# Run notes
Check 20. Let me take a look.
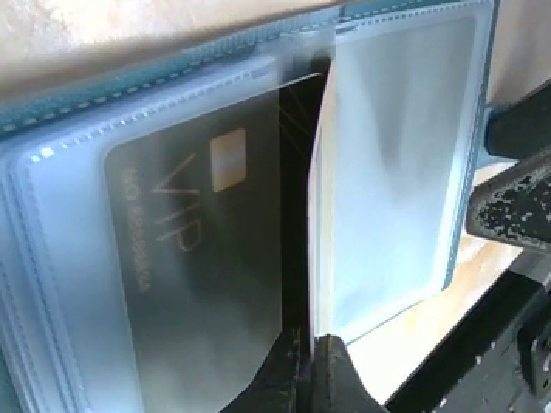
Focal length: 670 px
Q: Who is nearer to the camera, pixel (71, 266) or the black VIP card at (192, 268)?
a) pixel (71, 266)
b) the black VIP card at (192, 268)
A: a
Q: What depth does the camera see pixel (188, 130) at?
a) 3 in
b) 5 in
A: b
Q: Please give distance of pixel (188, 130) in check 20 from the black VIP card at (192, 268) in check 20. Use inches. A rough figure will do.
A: 1 in
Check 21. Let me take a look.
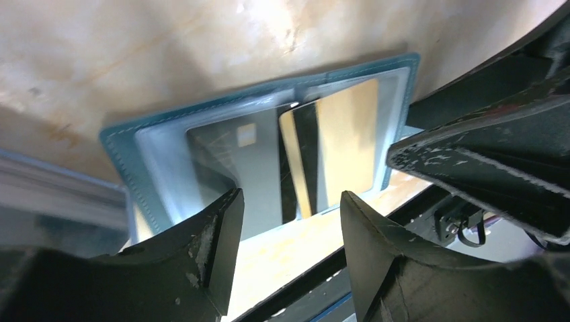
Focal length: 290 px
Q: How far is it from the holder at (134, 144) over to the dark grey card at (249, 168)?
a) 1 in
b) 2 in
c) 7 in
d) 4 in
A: b
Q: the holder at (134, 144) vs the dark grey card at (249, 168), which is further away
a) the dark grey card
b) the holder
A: a
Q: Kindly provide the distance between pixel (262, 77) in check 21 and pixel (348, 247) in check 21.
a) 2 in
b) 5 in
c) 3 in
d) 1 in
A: c
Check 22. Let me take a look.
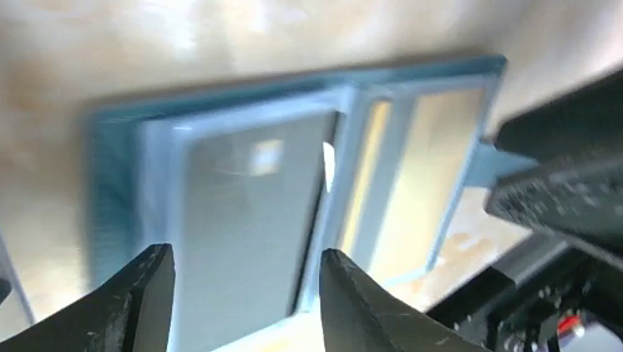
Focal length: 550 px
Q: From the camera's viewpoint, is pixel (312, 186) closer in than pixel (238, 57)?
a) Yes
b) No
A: b
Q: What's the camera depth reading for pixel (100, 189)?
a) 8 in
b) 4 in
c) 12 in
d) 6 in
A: d
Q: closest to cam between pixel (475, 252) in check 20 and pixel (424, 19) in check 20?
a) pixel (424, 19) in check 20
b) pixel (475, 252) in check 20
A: a
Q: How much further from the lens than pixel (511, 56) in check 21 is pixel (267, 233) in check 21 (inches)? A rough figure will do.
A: 2 in
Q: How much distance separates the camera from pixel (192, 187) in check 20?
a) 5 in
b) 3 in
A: a
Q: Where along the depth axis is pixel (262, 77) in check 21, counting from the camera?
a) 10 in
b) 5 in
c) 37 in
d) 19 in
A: b
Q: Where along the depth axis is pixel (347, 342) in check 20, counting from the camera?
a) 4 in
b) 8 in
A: b
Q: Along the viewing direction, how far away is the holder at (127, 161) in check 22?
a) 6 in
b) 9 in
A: a
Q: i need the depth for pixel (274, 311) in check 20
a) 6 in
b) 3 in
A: a
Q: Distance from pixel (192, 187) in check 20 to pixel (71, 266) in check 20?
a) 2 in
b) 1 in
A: b
